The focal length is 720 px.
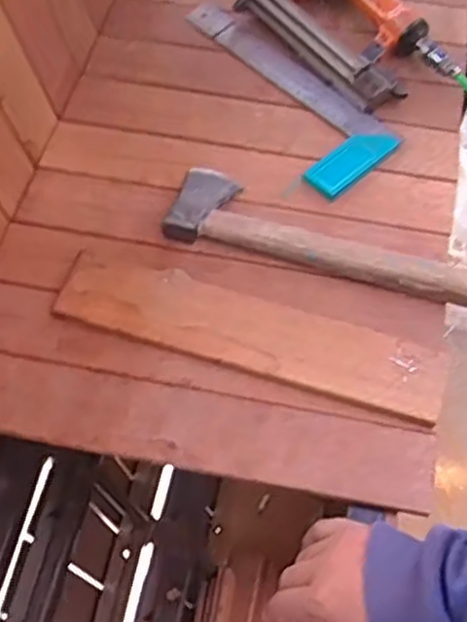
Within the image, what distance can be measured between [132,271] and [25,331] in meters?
0.10

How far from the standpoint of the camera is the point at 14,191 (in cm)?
68.3

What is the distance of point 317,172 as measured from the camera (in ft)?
2.24

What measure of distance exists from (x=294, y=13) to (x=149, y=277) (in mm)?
360

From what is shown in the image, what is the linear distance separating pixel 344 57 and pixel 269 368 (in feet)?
1.20

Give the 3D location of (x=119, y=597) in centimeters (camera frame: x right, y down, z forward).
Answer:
(-16.1, 40.5, 102.4)

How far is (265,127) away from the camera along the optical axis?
0.73 meters

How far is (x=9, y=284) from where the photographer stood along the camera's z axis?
2.107ft

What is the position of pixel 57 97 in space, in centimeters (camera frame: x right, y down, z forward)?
(-18.0, -21.9, 74.6)

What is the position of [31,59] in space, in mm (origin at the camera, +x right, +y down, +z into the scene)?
(-191, -239, 692)

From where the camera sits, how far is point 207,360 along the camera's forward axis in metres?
0.59

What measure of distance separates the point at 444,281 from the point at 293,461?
8.18 inches

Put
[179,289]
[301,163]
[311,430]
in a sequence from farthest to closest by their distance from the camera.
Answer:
[301,163], [179,289], [311,430]

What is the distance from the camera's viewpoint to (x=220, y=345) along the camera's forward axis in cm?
59.2

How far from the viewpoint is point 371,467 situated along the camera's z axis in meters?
0.55

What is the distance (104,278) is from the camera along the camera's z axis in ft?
2.07

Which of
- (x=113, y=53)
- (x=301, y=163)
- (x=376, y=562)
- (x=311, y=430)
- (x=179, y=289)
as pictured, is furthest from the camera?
(x=113, y=53)

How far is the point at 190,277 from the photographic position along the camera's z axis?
63.2cm

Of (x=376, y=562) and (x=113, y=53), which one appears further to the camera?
(x=113, y=53)

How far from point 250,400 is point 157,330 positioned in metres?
0.10

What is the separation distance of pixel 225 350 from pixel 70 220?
0.676ft

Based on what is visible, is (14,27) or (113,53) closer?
(14,27)

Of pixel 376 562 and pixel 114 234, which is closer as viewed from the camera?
pixel 376 562
